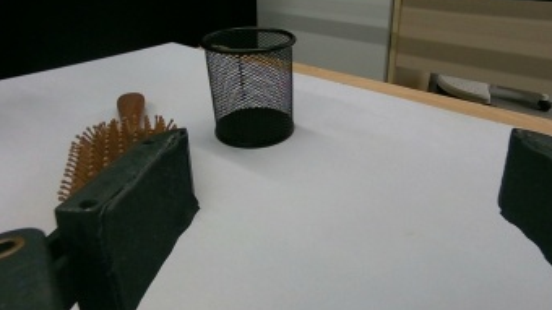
Prompt: How long is the cup @ (247, 51) in actual size? (in cm) Roughly is fine. Reply in plain English.
Response: I'd say 13 centimeters.

Prompt: I'm wondering whether the cup @ (247, 51) is less wide than 10 centimeters. Write 1 for yes and 0 for no.
Response: 1

Prompt: Find the distance between the cup @ (247, 51) and the camera. (in cm) Roughly is fine. Reply in plain English.
Response: The camera is 30 centimeters from the cup @ (247, 51).

Prompt: How far is the brown paddle hairbrush from where the picture was taken? (in cm) Roughly is fine. Reply in plain English.
Response: It's 31 centimeters away.

